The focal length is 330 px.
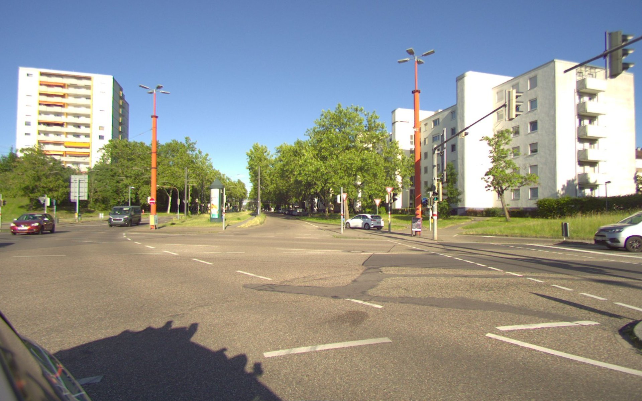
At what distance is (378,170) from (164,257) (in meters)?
33.9

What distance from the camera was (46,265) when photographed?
32.9 ft

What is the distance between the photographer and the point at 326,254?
13187 mm

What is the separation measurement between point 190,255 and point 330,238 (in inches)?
531

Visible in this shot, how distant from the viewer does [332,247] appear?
1714 cm

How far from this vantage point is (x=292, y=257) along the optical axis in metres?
12.2

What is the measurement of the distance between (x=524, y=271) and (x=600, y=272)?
1900 mm

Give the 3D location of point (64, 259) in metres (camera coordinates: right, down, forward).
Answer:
(-8.60, 2.01, 11.41)

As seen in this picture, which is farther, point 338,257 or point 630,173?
point 630,173

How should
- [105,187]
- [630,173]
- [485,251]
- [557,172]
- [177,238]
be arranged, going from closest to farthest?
1. [485,251]
2. [177,238]
3. [557,172]
4. [630,173]
5. [105,187]

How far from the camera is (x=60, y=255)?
13025mm

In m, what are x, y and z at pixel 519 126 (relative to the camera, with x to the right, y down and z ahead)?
(26.96, -9.45, 44.18)

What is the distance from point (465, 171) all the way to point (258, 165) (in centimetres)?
3334

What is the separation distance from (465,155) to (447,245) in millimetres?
34236

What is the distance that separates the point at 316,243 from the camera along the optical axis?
64.0ft

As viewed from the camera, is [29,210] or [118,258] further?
[29,210]

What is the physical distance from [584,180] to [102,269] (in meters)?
48.2

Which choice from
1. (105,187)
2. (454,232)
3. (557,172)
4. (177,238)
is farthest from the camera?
(105,187)

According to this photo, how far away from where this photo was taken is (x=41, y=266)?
32.4 ft

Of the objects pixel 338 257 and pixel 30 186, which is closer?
pixel 338 257

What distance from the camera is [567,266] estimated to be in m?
9.54

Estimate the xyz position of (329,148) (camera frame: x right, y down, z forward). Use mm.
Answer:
(1963, -7002, 46982)

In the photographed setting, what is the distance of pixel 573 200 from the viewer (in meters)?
32.6
